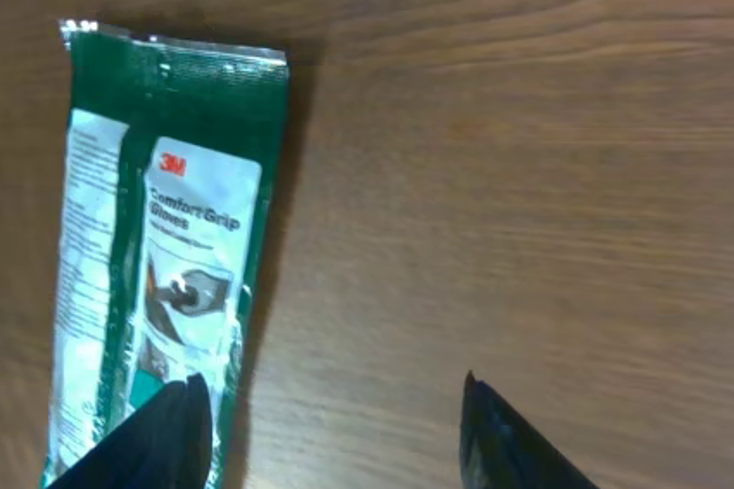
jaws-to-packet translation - Left by 2.6 inches; up by 0.1 inches; forward by 6.9 inches
